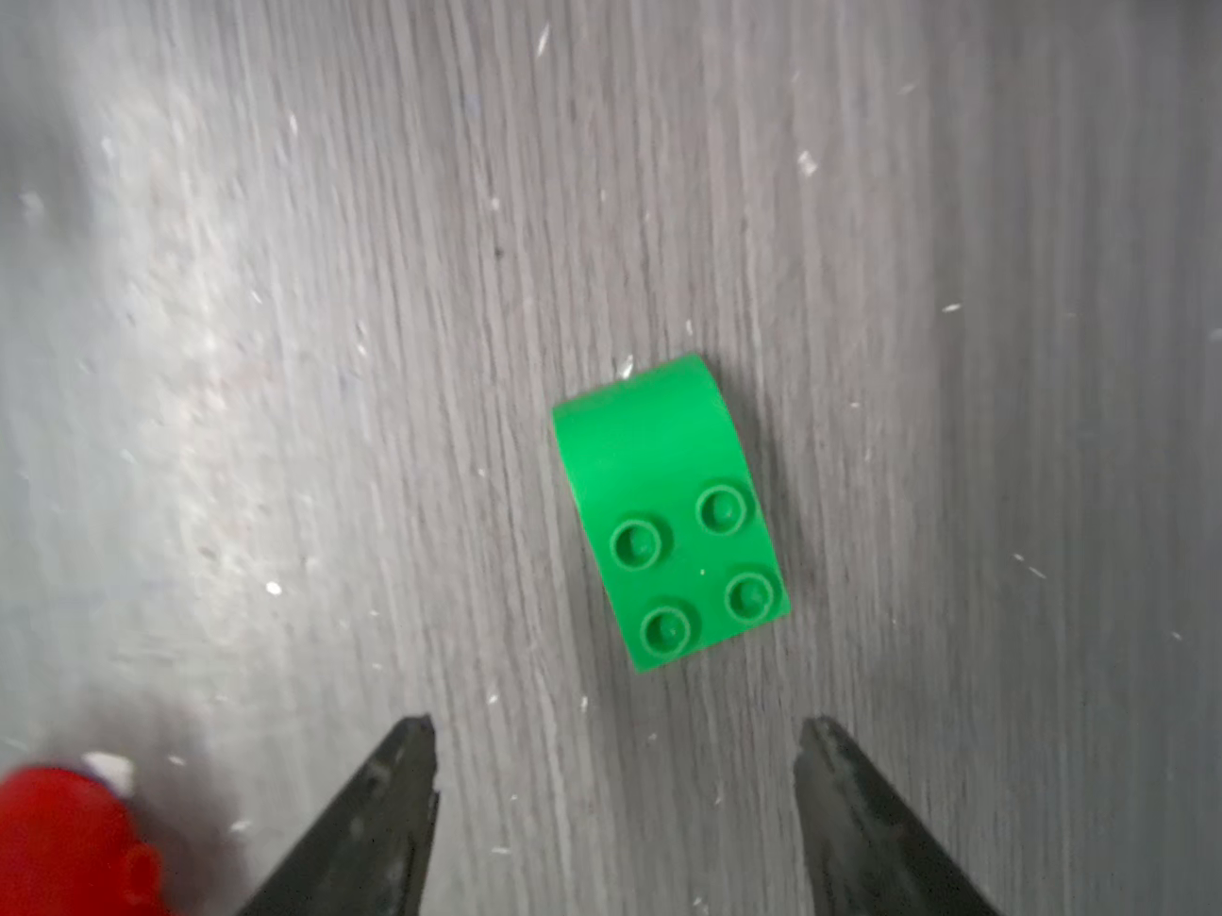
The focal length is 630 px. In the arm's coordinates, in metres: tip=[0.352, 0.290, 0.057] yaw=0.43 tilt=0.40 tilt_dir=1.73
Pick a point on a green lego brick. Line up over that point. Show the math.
Green lego brick: at (646, 438)
Going straight down, the gripper lands at: (611, 619)
Gap right in the image ≈ 0.004 m
Gap up in the image ≈ 0.040 m
Image right, in the arm's axes = (cos(yaw), sin(yaw)) = (cos(0.43), sin(0.43)) = (0.909, 0.417)
Image up, in the arm's axes = (-sin(yaw), cos(yaw)) = (-0.417, 0.909)
Move = gap right × image right + gap up × image up = 0.004 × (0.909, 0.417) + 0.040 × (-0.417, 0.909) = (-0.013, 0.038) m
Target = tip + move = (0.352, 0.290) + (-0.013, 0.038) = (0.339, 0.328) m
Distance to move = √((-0.013)² + 0.038²) = 0.040 m
Lined up before the move (within 0.02 m)? 0.040 ≥ 0.02, so no
